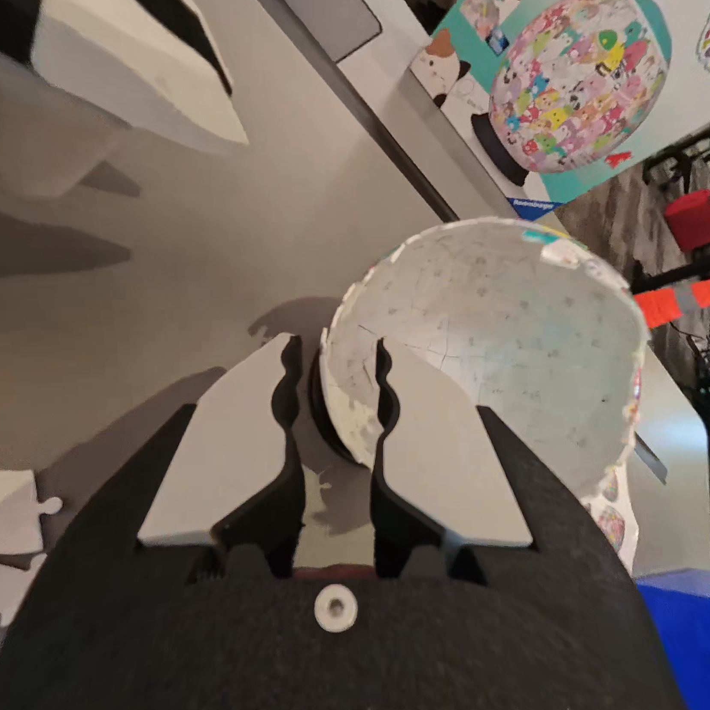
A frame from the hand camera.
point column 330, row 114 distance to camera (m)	0.256
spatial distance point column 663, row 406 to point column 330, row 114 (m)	0.543
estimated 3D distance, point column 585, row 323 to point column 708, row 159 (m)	5.114
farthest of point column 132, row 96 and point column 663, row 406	point column 663, row 406
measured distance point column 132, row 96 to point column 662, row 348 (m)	3.299
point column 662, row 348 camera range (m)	2.541
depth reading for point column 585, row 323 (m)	0.159
